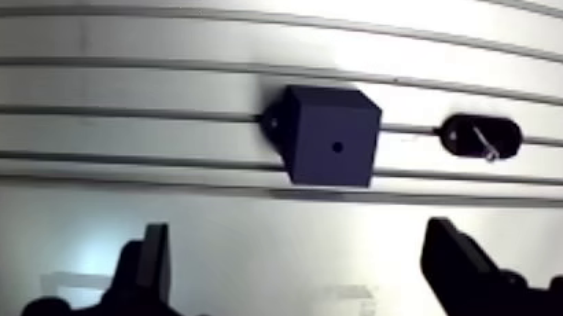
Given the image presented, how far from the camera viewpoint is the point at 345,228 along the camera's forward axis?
56.9 centimetres

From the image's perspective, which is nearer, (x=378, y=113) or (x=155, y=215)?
(x=378, y=113)

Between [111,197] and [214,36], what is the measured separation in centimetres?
19.2

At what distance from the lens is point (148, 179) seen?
0.526 metres

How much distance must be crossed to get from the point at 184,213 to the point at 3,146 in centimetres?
20.3

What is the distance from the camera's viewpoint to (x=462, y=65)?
527mm

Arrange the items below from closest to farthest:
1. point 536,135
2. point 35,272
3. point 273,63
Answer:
point 273,63, point 35,272, point 536,135

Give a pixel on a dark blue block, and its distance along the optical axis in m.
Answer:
(330, 139), 0.462 m

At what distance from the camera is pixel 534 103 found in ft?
1.827

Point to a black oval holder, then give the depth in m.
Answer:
[479, 139], 0.538 m

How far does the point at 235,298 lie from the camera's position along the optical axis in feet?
1.913

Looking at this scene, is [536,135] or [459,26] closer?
[459,26]

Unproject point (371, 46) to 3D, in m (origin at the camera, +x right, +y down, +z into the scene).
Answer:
(0.090, -0.109, 0.507)

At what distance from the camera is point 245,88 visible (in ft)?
1.659

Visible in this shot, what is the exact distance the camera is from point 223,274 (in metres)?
0.568

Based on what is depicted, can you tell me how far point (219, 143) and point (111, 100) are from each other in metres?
0.114

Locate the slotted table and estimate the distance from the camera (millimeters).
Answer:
[175, 32], 475 millimeters

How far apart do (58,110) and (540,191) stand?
0.565 meters

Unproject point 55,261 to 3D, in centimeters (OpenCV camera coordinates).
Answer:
(-24.6, 11.4, 53.3)

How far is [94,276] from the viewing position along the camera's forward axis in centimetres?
54.7
